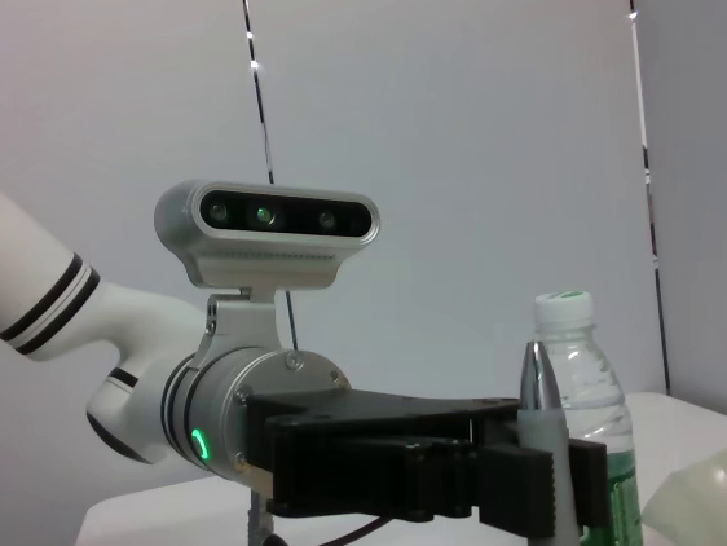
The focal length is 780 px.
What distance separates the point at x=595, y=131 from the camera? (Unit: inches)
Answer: around 32.9 inches
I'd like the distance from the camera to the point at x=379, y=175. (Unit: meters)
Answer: around 0.800 meters
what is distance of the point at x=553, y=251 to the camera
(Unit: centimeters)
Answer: around 83.8 centimeters
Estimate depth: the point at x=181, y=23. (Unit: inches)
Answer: around 29.8 inches
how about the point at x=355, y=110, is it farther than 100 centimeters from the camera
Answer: no
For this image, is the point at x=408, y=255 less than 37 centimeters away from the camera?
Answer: no
